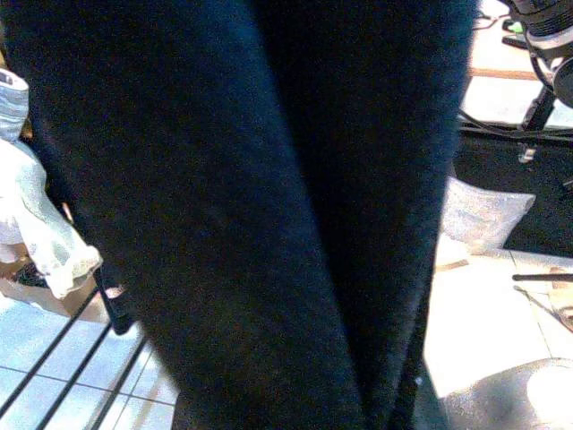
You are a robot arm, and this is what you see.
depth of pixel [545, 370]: 345 mm
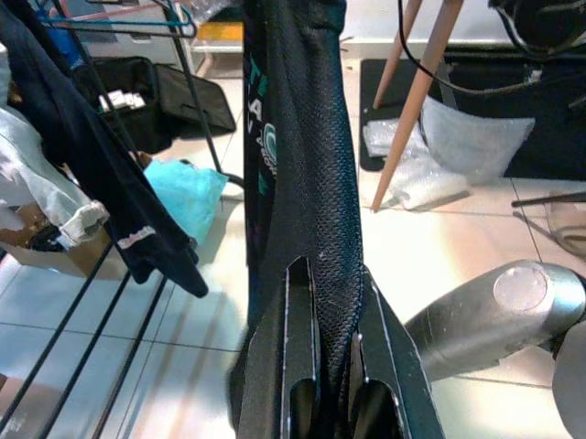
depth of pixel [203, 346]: 990 mm
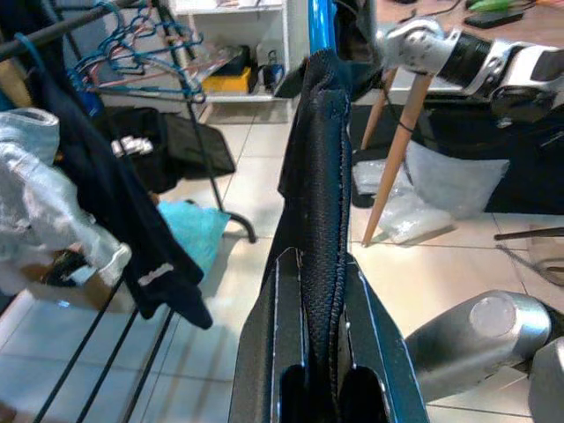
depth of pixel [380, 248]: 1304 mm
